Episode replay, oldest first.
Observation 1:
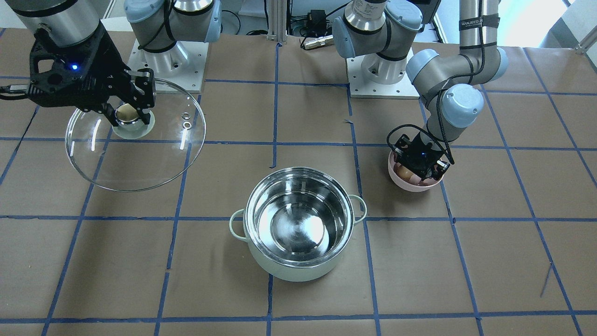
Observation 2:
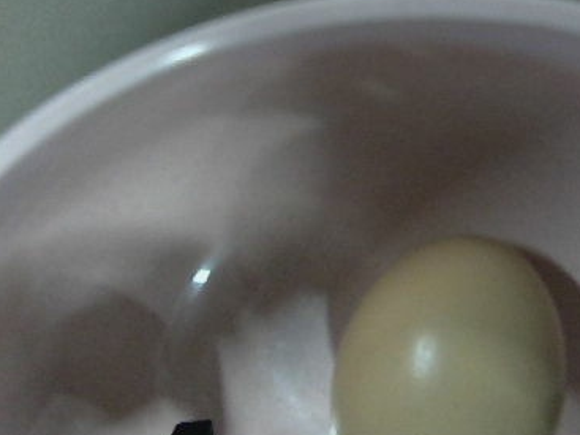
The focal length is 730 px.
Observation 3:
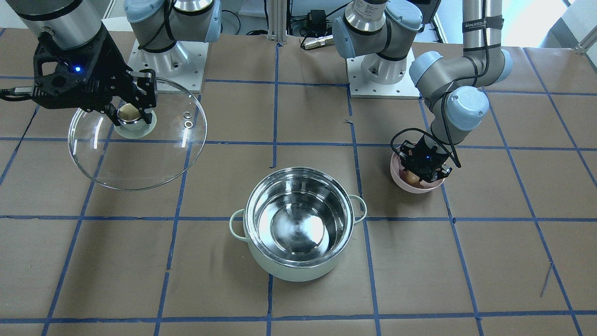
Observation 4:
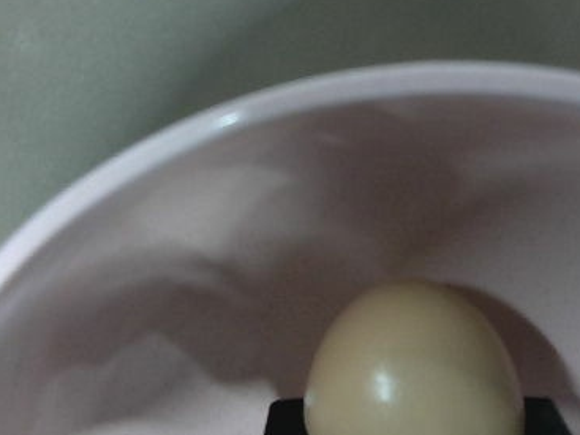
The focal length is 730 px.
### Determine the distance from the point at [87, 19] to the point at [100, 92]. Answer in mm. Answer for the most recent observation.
15 mm

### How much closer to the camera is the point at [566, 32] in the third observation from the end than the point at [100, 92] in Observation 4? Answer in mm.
23 mm

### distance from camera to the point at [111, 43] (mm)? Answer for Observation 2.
150 mm

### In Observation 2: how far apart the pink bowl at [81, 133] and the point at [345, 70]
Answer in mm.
50 mm

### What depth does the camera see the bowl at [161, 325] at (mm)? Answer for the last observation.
158 mm

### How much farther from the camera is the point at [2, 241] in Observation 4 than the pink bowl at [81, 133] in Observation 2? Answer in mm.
24 mm

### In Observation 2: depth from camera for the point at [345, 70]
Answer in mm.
134 mm

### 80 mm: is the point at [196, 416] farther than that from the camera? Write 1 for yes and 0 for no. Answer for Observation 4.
1

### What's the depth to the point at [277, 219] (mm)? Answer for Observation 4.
151 mm

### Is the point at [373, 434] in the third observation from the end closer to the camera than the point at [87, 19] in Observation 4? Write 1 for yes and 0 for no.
1

